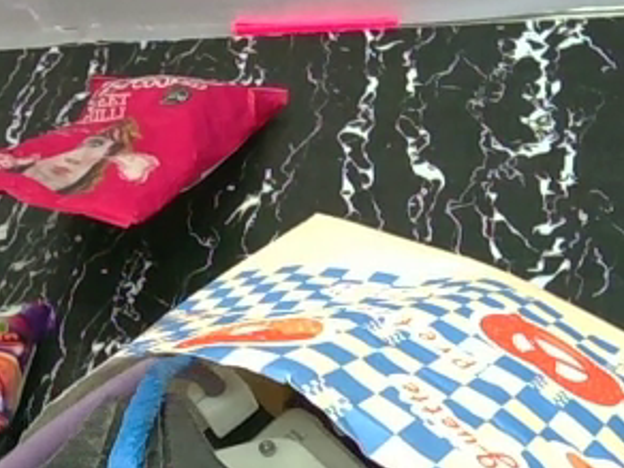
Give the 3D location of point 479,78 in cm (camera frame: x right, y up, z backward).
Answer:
(13.4, 12.6, -73.3)

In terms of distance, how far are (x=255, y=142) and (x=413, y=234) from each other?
0.567 feet

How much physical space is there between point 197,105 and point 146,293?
15.2 cm

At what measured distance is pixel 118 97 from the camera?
0.716 metres

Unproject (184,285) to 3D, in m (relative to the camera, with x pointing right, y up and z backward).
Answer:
(-0.099, -0.040, -0.645)

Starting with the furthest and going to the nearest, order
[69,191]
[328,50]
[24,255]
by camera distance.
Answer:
[328,50], [24,255], [69,191]

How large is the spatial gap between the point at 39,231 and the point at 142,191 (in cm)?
18.0

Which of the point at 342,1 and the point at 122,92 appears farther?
the point at 342,1

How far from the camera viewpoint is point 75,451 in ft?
0.350

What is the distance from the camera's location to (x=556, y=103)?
2.298 feet

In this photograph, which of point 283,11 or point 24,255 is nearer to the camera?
point 24,255

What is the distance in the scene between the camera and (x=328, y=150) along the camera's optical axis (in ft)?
2.331

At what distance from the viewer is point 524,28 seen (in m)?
0.762

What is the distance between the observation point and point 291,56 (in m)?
0.798

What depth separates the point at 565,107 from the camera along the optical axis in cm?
69.5

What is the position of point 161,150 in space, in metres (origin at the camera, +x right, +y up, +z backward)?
(-0.111, 0.061, -0.616)

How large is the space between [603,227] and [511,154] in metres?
0.094

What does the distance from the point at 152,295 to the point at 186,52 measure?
0.958ft

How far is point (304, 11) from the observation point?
2.701 feet

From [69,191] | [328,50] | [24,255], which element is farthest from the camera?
[328,50]

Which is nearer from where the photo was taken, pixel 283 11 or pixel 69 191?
pixel 69 191

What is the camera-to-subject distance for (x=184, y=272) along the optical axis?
653 mm

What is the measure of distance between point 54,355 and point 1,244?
14.1 centimetres
